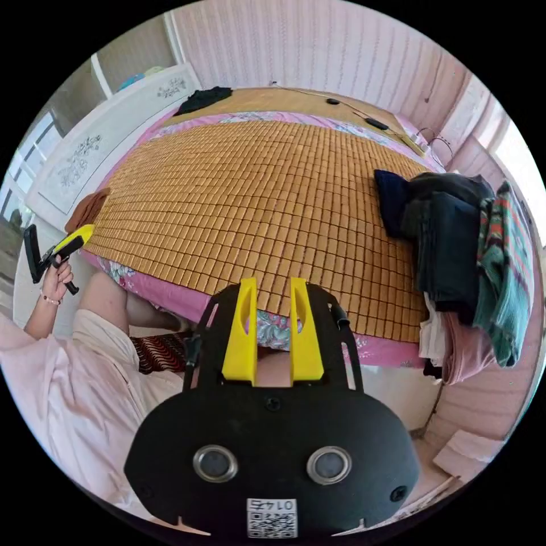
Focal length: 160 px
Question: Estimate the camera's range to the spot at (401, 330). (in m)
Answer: 0.295 metres

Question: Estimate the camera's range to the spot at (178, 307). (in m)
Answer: 0.360 metres

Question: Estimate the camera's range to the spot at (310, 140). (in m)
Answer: 0.481 metres

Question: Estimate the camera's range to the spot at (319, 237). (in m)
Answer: 0.360 metres

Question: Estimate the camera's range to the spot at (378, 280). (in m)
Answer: 0.328 metres

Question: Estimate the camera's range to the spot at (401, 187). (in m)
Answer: 0.341 metres

